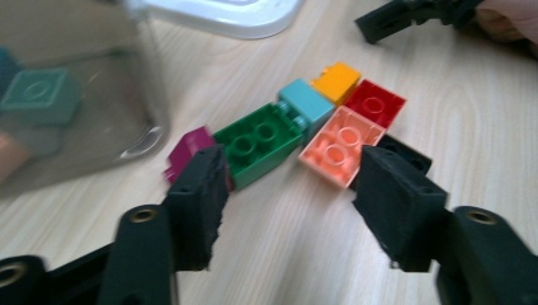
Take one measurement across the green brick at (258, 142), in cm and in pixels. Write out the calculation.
Physical size ≈ 3.7 cm
Endpoints: (244, 116), (273, 168)
Size in pixels = √((273 - 244)² + (168 - 116)²) = 60 px
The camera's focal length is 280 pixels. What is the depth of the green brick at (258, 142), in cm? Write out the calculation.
Distance from the camera = focal length · physical size / size in pixels = 280 · 3.7 / 60 = 17.3 cm
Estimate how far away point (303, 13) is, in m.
0.266
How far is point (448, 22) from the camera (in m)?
0.192
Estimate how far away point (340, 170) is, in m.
0.157
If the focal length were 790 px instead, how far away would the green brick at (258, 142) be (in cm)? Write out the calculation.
Distance from the camera = focal length · physical size / size in pixels = 790 · 3.7 / 60 = 48.7 cm
